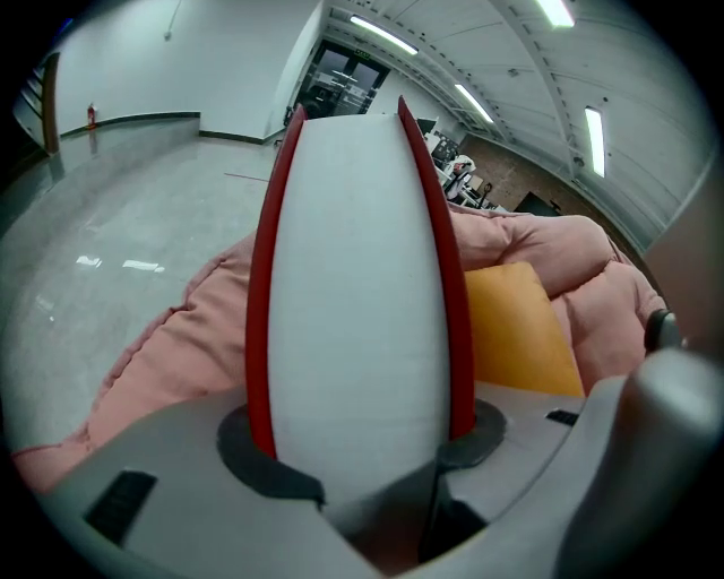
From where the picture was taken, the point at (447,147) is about 1.657 meters away.
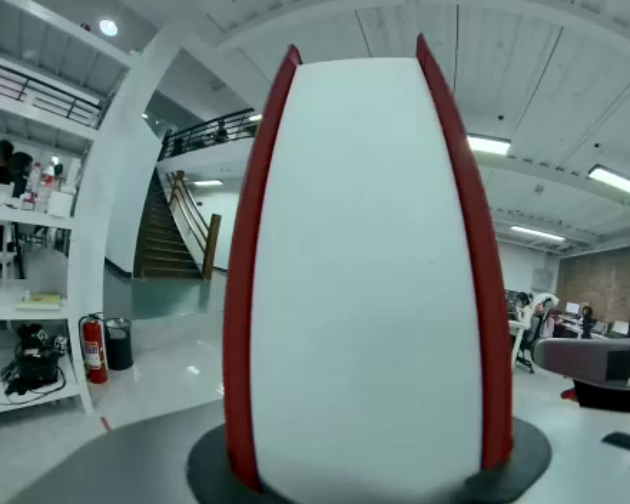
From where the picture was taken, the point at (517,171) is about 1.959 meters away.
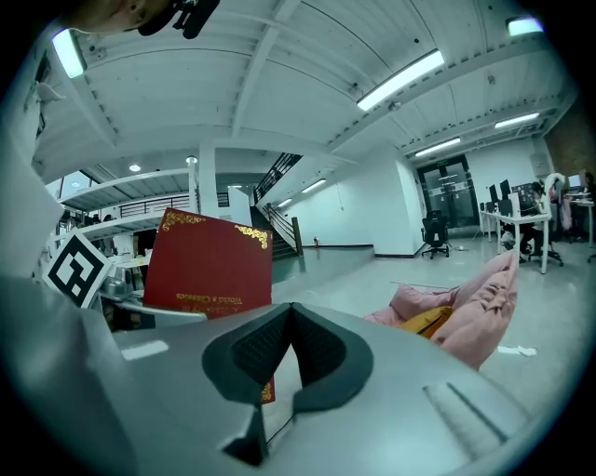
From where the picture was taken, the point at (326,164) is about 3.864 meters away.
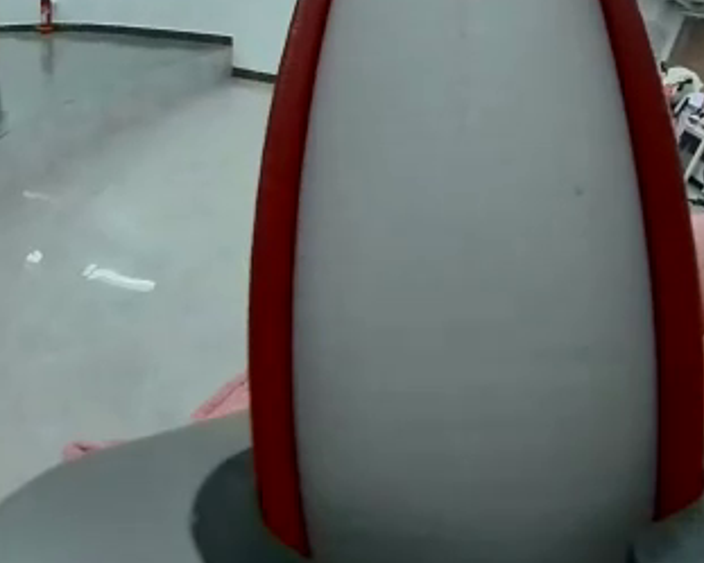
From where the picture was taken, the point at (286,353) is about 0.062 meters away.
